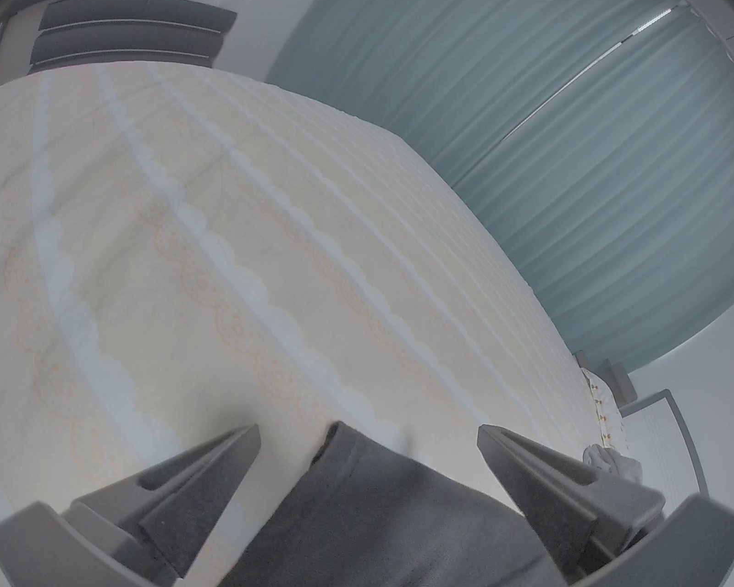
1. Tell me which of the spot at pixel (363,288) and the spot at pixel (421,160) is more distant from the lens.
spot at pixel (421,160)
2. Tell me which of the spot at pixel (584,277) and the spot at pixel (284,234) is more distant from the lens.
spot at pixel (584,277)
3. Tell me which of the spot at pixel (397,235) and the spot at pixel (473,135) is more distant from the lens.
spot at pixel (473,135)
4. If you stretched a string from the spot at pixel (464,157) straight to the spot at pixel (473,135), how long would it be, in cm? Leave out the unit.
13.1
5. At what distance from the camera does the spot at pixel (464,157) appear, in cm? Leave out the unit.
116.0
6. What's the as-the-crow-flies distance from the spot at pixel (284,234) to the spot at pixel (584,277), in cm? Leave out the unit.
158.7
